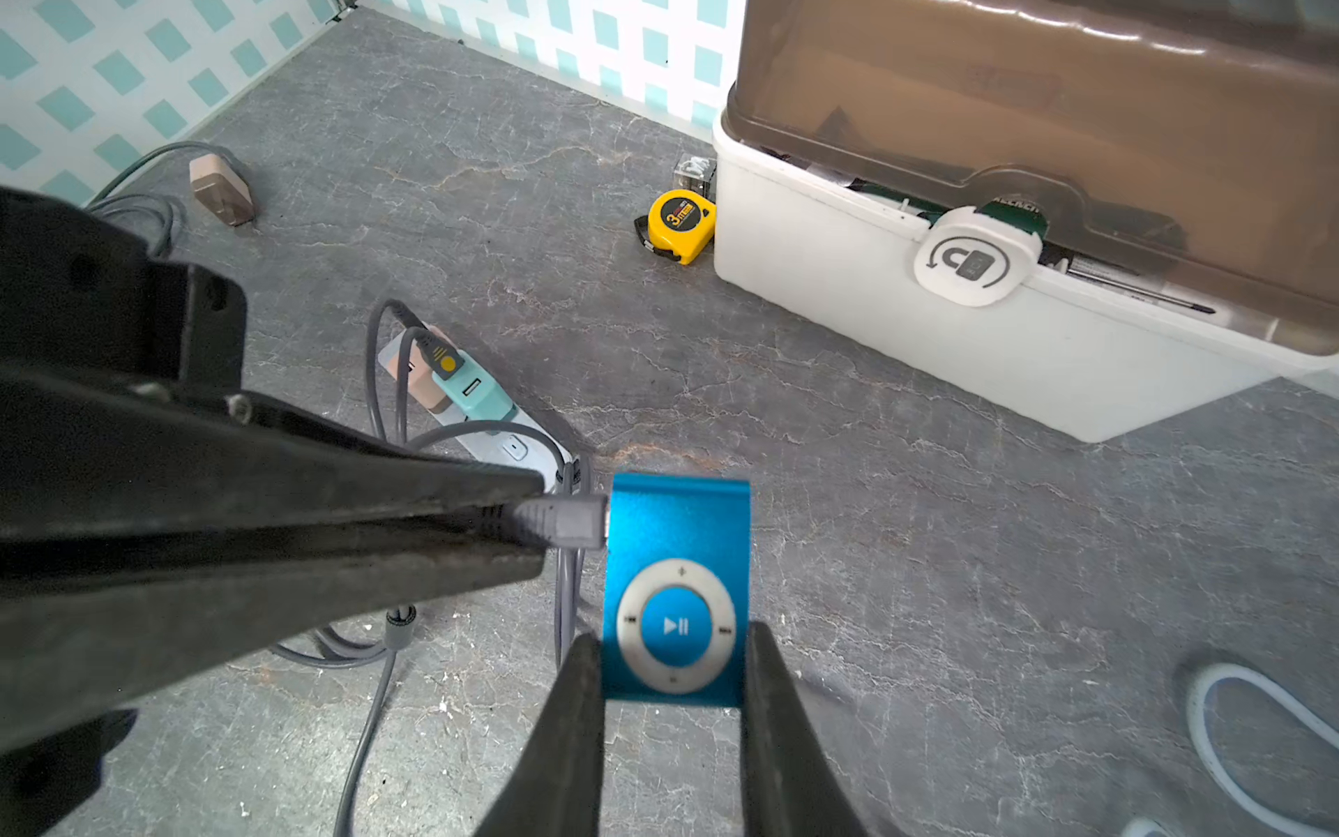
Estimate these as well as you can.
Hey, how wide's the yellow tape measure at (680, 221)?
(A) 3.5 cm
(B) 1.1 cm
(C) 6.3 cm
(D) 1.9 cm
C
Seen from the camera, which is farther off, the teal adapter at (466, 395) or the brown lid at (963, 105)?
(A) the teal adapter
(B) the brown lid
A
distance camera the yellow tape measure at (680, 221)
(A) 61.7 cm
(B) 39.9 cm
B
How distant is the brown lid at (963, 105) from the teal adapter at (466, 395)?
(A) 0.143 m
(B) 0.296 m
B
